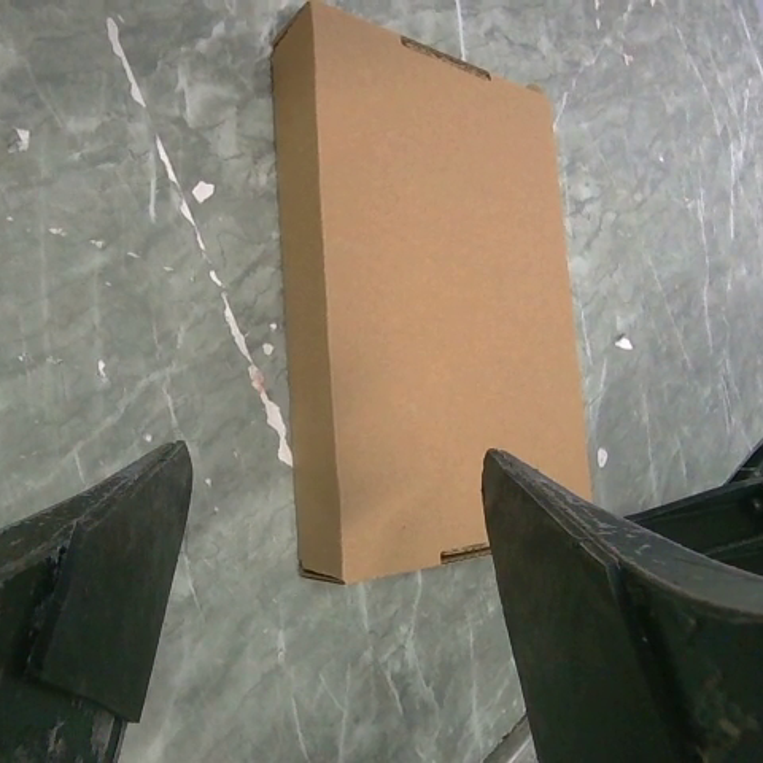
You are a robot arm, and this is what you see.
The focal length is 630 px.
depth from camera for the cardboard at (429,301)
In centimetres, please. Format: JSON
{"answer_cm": 22.8}
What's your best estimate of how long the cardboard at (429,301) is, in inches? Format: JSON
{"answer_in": 7.8}
